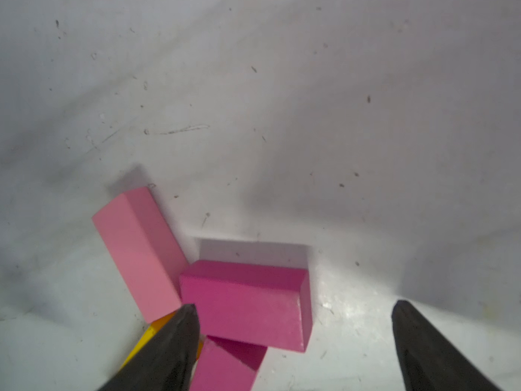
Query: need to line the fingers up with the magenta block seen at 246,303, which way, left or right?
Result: left
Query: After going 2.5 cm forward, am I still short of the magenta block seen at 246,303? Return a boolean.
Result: false
